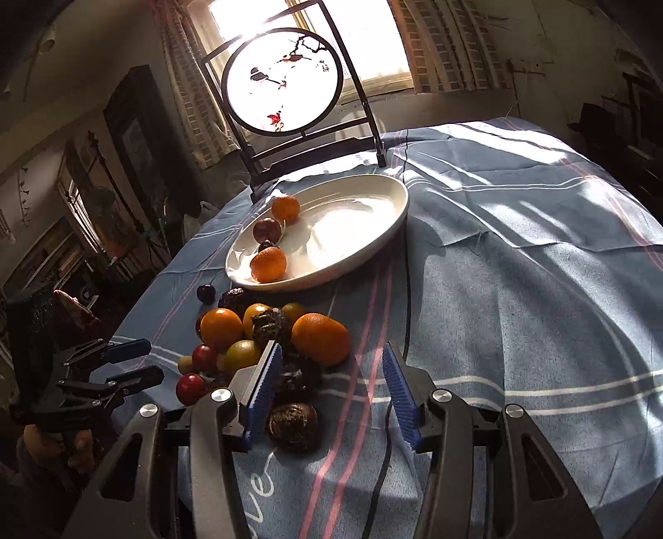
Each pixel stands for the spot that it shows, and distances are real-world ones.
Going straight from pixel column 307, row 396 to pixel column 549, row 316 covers 18.6 centimeters.
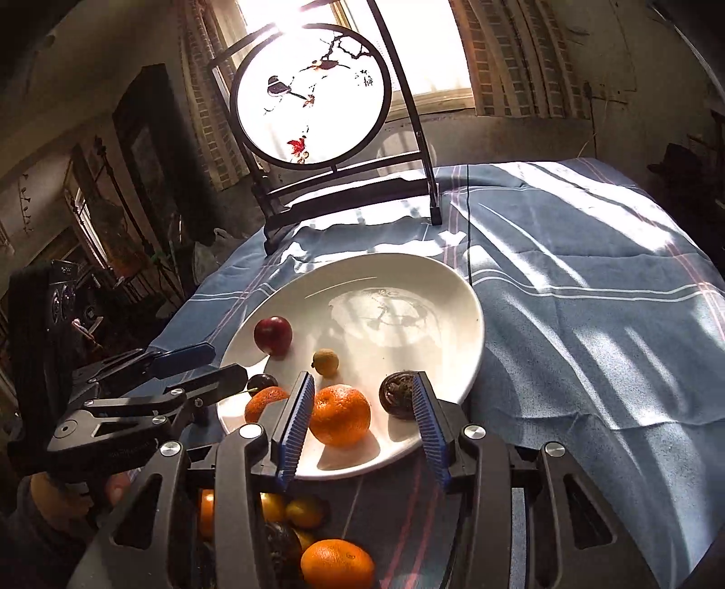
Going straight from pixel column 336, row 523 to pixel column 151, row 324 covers 289.2 centimeters.
